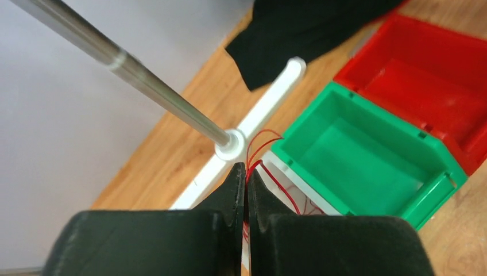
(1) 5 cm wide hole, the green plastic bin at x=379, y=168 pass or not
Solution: no
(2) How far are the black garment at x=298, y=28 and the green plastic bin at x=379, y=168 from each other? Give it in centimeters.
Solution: ~26.3 cm
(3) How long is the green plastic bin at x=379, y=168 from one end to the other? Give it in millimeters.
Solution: ~181 mm
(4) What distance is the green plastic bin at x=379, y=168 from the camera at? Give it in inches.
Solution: ~13.0 in
